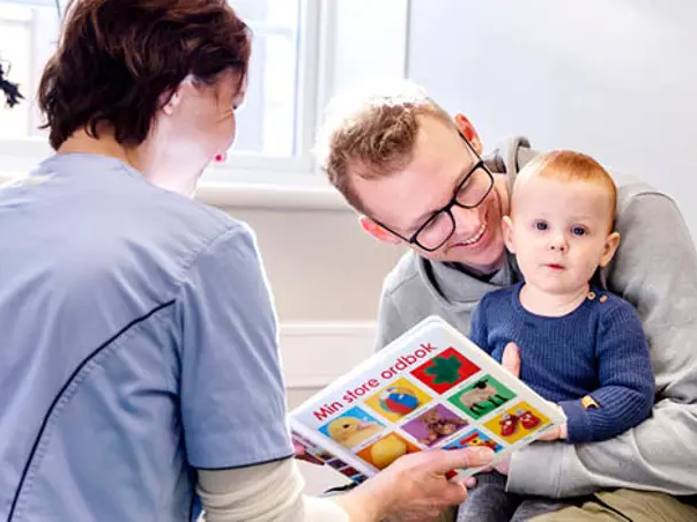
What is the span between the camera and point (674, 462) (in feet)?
4.01

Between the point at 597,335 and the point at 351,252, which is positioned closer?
the point at 597,335

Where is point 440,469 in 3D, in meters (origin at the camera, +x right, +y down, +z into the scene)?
(0.12, 0.27, 1.25)

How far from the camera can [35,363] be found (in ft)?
2.65

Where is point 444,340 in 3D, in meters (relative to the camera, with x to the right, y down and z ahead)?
(0.11, 0.09, 1.11)

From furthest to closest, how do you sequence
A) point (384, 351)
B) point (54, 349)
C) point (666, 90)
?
point (666, 90), point (384, 351), point (54, 349)

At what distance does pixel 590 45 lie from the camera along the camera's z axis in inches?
73.5

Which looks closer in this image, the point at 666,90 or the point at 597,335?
the point at 597,335

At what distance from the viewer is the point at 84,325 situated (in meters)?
0.81

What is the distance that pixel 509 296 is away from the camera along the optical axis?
1361 mm

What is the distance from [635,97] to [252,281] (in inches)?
43.7

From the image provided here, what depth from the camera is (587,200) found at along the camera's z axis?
1.26 m

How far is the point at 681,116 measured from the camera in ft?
5.47

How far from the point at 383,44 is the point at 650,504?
140 centimetres

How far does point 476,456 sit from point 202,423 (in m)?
0.49

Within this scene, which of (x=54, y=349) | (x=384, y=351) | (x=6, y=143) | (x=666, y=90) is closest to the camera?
(x=54, y=349)

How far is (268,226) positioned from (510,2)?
0.70 metres

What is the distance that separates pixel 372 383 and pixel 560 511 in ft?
1.00

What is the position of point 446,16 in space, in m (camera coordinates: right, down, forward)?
(0.22, -0.56, 2.22)

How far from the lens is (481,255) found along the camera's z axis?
143 cm

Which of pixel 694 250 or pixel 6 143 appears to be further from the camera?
pixel 6 143

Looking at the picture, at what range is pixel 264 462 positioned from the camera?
0.89 metres

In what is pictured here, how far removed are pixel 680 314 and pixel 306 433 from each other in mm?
508
